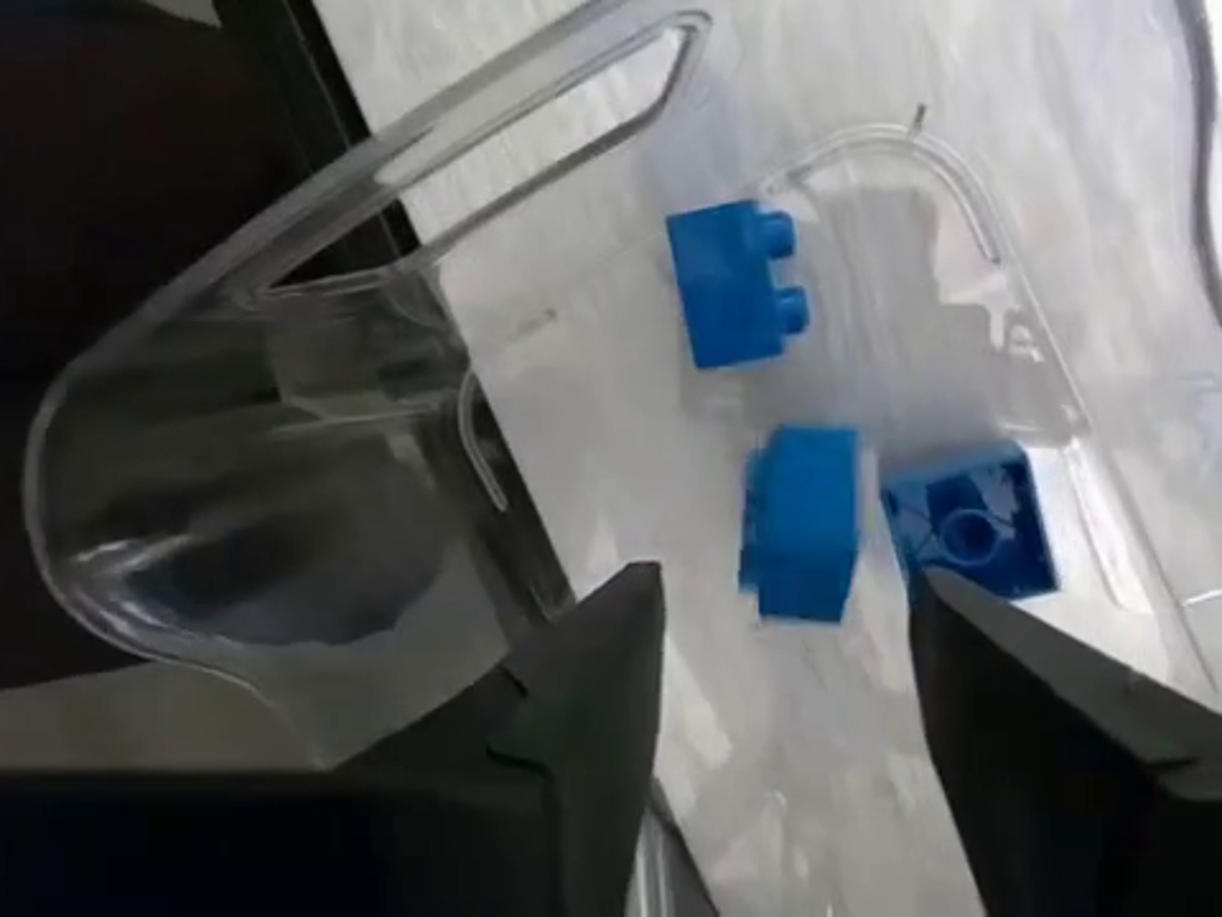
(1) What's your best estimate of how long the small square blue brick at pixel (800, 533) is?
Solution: approx. 42 mm
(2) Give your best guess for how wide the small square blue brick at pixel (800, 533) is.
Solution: approx. 24 mm
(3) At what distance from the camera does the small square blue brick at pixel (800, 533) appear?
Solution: approx. 171 mm
